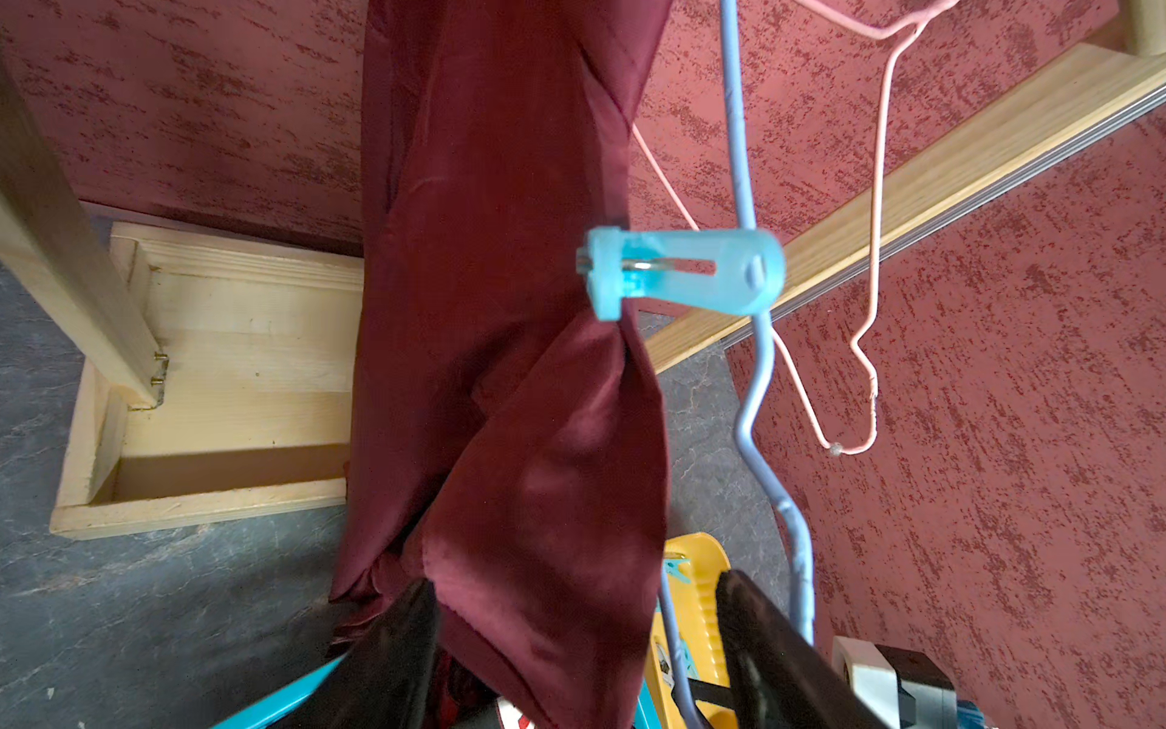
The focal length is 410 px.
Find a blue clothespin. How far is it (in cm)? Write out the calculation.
Position in the image: (625, 262)
Endpoints: (580, 273), (784, 273)
Apparent size = 784 - 580 = 204 px
True size ≈ 4.9 cm
Depth = focal length × true size / apparent size = 410 × 4.9 / 204 = 9.8 cm
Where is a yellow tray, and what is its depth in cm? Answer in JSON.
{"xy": [694, 553], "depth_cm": 58.3}
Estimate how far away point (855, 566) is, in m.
0.679
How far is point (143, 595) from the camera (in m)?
0.312
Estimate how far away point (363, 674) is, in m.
0.066
